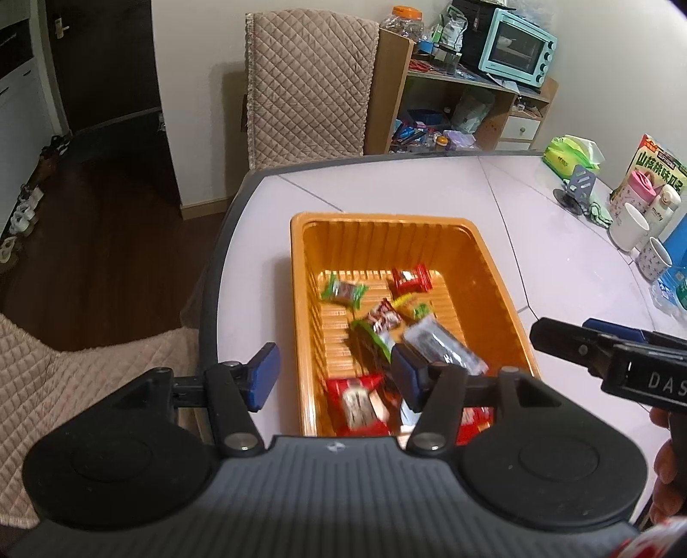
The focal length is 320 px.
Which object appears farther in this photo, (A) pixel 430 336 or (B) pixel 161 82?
(B) pixel 161 82

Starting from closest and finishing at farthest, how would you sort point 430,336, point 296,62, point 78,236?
point 430,336, point 296,62, point 78,236

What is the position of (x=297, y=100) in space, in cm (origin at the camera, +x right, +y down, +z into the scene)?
(-12.6, -56.3, 94.5)

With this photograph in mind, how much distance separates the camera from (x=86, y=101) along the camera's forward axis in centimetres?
174.1

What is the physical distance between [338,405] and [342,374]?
1.82 inches

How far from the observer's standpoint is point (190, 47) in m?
0.84

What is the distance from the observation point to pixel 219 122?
113.8 centimetres

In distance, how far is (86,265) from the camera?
45.90 inches

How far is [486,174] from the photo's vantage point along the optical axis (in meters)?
0.57

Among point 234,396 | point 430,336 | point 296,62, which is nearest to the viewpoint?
point 234,396

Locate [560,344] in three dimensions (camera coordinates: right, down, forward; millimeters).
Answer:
(117, 38, 133)

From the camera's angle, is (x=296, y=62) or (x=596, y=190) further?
(x=296, y=62)

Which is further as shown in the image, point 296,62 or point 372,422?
point 296,62

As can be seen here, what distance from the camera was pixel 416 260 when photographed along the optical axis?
1.224 ft

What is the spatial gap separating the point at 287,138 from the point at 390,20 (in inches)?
24.14

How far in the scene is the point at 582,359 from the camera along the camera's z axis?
118mm

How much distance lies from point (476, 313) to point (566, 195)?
523 mm

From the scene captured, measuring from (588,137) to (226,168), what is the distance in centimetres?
166.4

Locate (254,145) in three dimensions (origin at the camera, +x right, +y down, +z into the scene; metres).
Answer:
(-0.274, -0.426, 1.001)

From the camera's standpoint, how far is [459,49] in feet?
3.31

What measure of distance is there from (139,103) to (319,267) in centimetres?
262.5

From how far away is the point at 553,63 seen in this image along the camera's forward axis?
3.267 feet

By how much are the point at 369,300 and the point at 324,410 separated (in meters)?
0.14
